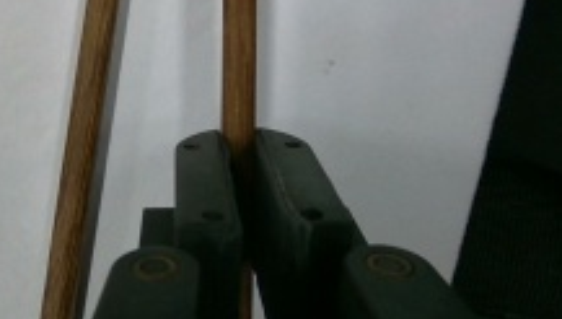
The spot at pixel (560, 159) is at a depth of 21.1 cm.
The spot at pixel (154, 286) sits 6.5 cm from the camera.
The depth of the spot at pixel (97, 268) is 11.7 cm.
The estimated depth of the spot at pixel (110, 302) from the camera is 6.1 cm.
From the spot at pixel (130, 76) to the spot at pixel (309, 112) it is 3.7 cm.
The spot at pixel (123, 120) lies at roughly 11.1 cm from the camera.
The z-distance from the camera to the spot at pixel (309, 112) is 11.6 cm.
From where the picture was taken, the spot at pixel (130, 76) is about 11.0 cm away.
